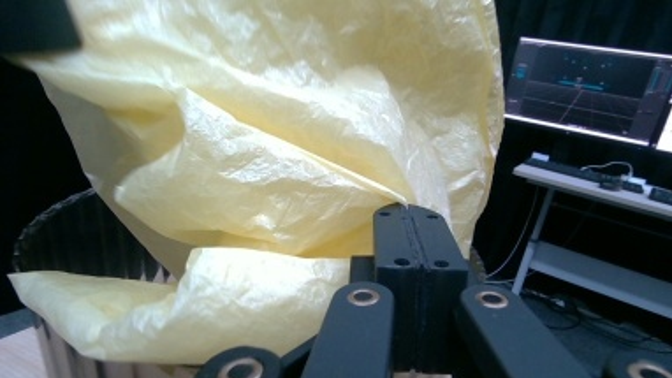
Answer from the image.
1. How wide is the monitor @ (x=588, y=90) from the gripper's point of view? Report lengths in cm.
Around 33.3 cm, I'd say.
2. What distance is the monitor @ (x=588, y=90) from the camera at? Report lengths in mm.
1553 mm, roughly.
